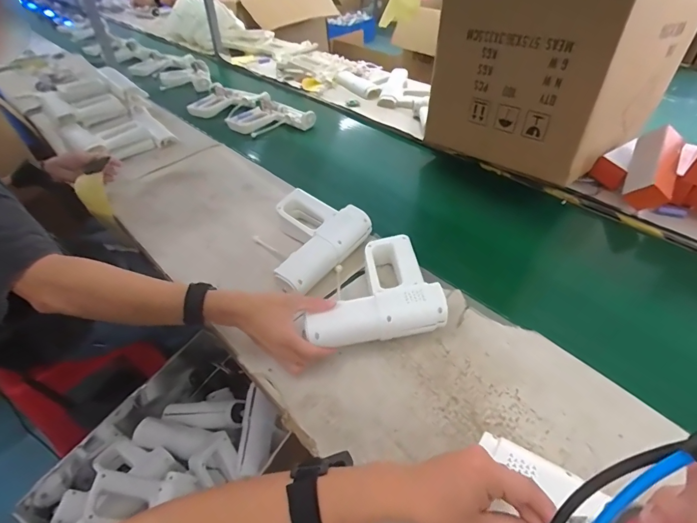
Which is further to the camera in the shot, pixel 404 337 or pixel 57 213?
pixel 57 213

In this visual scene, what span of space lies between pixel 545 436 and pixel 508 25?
73.6 centimetres

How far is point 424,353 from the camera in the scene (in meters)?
0.579

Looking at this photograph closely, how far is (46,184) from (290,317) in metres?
0.799

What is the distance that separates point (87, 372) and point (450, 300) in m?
0.884

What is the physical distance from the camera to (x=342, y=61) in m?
1.583

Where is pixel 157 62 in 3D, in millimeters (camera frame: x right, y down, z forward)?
(-893, -929, 1807)

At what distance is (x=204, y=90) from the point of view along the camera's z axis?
59.29 inches

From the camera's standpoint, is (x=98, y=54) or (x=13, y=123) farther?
(x=98, y=54)

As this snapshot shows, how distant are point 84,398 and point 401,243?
0.975 metres

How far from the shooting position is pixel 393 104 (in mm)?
1306

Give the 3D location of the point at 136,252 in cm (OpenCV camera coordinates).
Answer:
(-60.7, -2.6, 111.1)

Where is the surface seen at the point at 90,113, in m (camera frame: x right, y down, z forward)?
(-0.816, -0.468, 1.224)

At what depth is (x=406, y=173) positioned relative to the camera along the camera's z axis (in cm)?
116.4

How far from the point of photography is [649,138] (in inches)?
32.05

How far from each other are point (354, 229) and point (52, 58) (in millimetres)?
2035

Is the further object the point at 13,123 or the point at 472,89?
the point at 13,123

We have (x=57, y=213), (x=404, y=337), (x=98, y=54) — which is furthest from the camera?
(x=98, y=54)

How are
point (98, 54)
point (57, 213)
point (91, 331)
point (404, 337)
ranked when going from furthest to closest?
point (98, 54) → point (57, 213) → point (91, 331) → point (404, 337)

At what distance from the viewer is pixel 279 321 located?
1.755 feet

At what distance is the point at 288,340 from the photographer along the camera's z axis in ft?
1.781

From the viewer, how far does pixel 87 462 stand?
86.8cm

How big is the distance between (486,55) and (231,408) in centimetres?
95.6
